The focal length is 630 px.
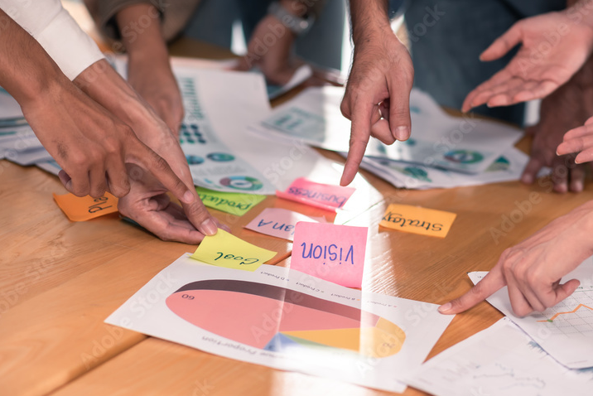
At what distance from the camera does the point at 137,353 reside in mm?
652

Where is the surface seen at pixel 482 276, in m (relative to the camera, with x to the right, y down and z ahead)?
(0.24, 0.10, 0.80)

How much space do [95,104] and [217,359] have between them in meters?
0.35

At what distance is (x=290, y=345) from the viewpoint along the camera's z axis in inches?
26.0

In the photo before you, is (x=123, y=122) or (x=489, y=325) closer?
(x=489, y=325)

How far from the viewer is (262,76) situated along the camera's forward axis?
4.44 ft

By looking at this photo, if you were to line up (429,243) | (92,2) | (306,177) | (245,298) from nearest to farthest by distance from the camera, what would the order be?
(245,298), (429,243), (306,177), (92,2)

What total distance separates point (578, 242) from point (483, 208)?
33 centimetres

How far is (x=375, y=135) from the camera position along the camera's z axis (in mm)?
921

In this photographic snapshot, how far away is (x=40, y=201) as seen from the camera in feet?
3.10

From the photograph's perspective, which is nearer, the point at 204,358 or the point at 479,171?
the point at 204,358

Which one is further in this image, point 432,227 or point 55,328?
point 432,227

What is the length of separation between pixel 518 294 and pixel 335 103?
0.72 metres

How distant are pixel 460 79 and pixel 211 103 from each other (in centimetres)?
63

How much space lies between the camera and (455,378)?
62 centimetres

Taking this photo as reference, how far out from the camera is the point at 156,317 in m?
0.70

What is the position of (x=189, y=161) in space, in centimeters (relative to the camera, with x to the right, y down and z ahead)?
(-18, -6, 106)

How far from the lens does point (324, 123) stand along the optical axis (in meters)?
1.23

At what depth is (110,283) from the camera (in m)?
0.76

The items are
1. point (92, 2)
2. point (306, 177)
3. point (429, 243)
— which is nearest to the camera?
point (429, 243)

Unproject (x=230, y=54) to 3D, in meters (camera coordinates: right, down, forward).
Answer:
(-0.17, -0.37, 1.60)

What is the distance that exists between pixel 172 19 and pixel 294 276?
3.33 feet

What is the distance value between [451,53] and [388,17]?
492mm
